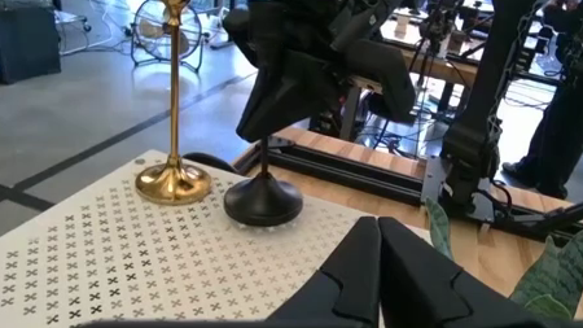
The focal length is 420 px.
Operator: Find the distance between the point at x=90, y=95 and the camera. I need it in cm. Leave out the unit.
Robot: 303.1
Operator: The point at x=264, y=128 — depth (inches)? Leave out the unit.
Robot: 13.4
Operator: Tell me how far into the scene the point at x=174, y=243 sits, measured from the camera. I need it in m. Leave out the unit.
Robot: 0.344
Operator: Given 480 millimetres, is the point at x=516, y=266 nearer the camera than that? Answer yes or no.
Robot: No
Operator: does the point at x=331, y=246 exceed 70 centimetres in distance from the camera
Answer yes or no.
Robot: No
